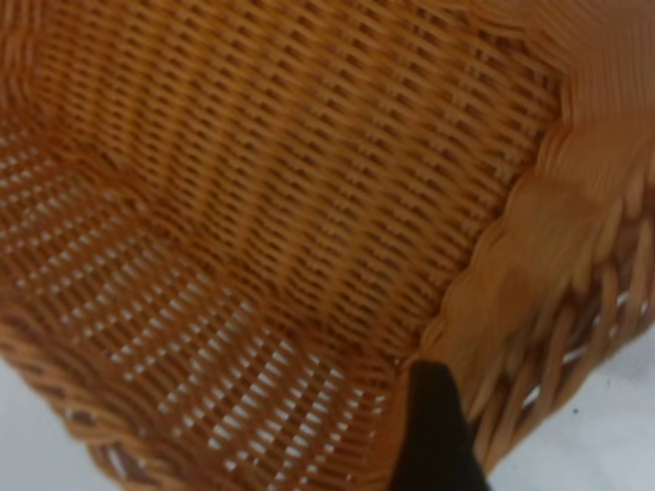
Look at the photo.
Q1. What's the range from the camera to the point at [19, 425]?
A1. 37.6 centimeters.

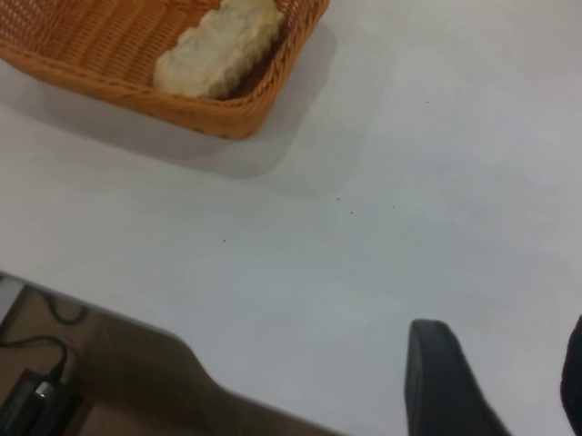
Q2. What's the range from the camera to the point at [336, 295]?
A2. 44.1 centimeters.

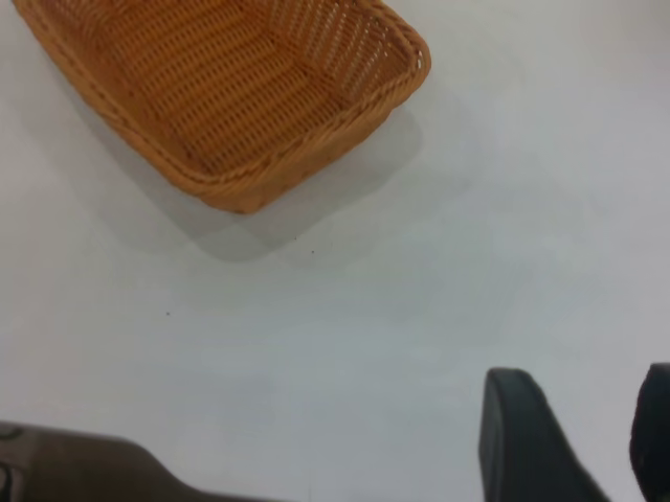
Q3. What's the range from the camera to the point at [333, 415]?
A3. 41.7 centimeters.

